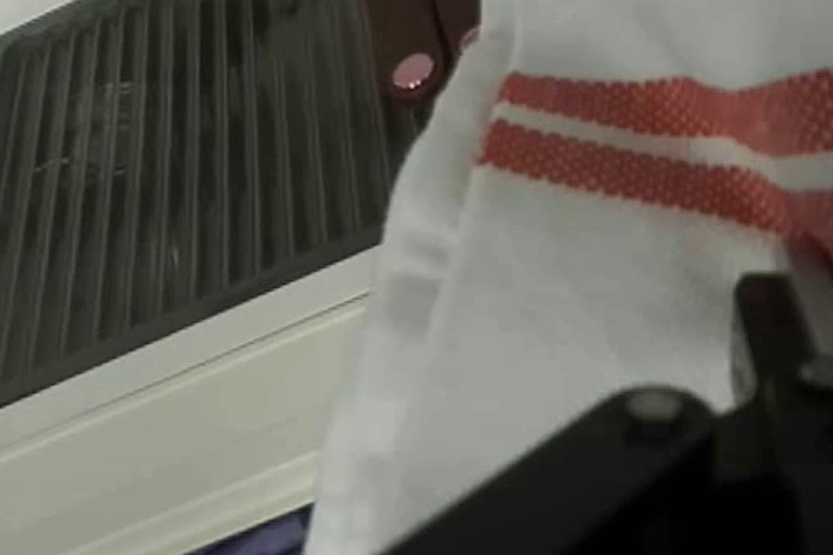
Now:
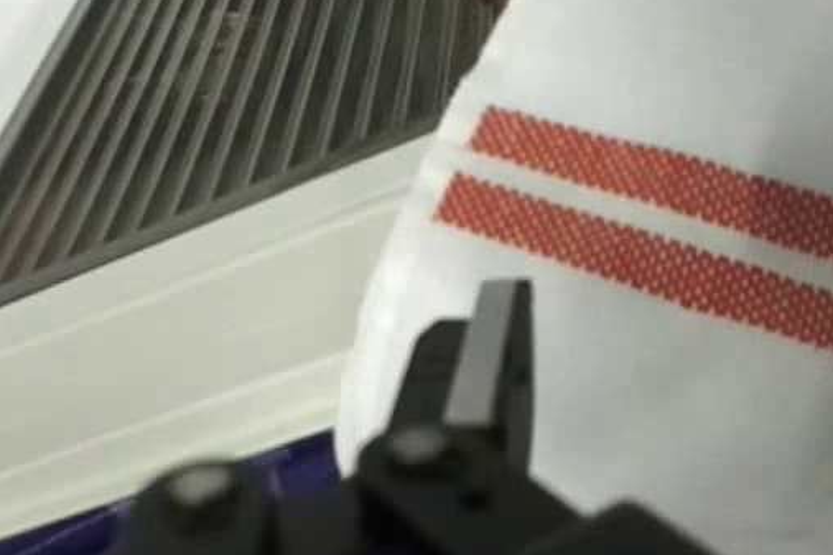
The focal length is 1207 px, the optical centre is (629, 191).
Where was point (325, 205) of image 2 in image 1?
[310, 302]
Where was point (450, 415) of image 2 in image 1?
on the gripper
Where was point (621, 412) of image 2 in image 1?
hidden
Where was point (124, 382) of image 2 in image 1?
[168, 461]
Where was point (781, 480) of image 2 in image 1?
hidden
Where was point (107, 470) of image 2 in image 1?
[171, 532]
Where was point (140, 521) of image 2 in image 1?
on the gripper
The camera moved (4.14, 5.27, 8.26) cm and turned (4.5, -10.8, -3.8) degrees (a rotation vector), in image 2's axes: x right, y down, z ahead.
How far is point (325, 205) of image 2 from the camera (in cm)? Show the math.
Match in image 1: (310, 302)
Lens distortion: small
Without the rotation = (310, 302) rotated by (-4.5, 10.8, 3.8) degrees = (533, 380)
Disparity in x = 533 − 325 = 208 px
Pixels from centre = 533 − 629 = -96 px
Depth = (focal length × move right − pixels from centre × move ahead) / disparity = (1207 × 4.14 − (-96) × 8.26) / 208 = (4996.98 − (-792.96)) / 208 = 5789.94 / 208 = 27.8 cm
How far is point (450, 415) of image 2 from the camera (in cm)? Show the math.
Match in image 1: it moves with the camera, so can't triangulate
Estimated depth ≈ 12.5 cm
